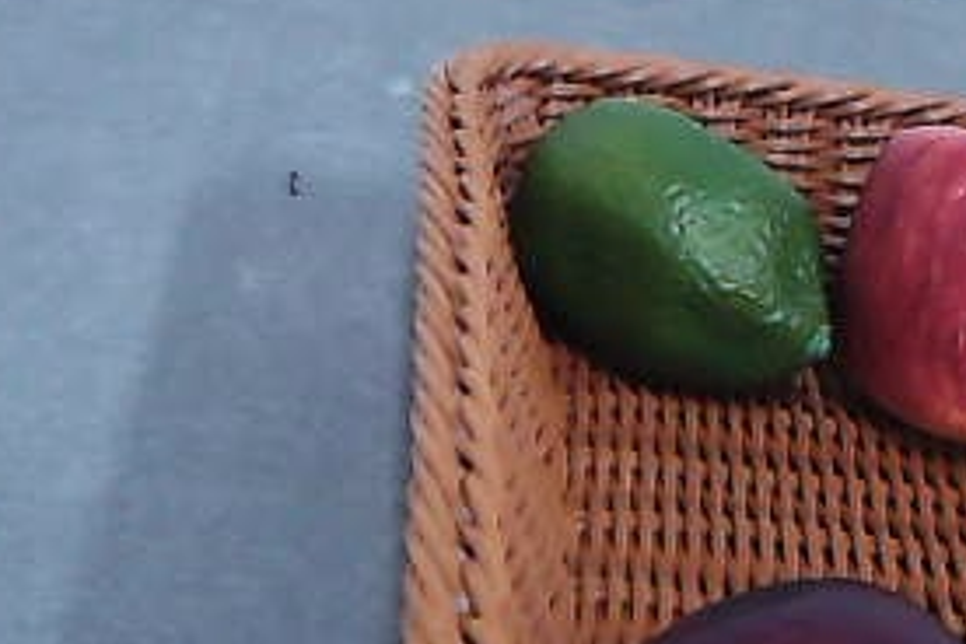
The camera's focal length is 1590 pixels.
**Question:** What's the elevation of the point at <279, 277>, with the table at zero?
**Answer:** 0.000 m

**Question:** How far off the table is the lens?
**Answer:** 0.209 m

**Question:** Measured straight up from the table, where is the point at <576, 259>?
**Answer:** 0.041 m

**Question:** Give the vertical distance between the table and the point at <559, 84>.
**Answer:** 0.059 m

